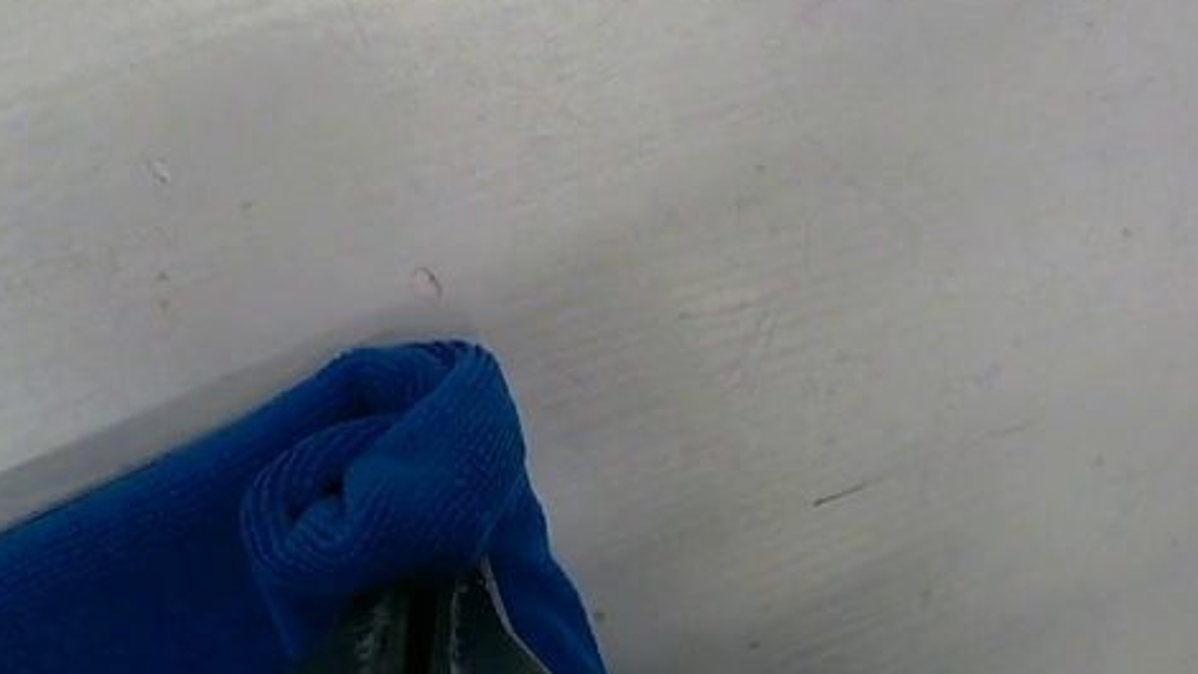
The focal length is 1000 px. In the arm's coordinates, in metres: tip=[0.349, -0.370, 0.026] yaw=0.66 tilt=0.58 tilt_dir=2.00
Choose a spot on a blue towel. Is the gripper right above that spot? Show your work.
Blue towel: pixel (44, 660)
Spot straight below the gripper: (427, 522)
Offset right in the image: about -0.059 m
Offset up in the image: about -0.016 m
Image right, in the arm's axes = (cos(yaw), sin(yaw)) = (cos(0.66), sin(0.66)) = (0.790, 0.613)
Image up, in the arm's axes = (-sin(yaw), cos(yaw)) = (-0.613, 0.790)
Move = offset right * image right + offset up * image up = -0.059 * (0.790, 0.613) + (-0.016) * (-0.613, 0.790) = (-0.037, -0.049) m
Target = tip + move = (0.349, -0.370) + (-0.037, -0.049) = (0.312, -0.419) m
Distance to move = sqrt((-0.037)^2 + (-0.049)^2) = 0.061 m
Lined up (within 0.02 m)? 0.061 >= 0.02, so no
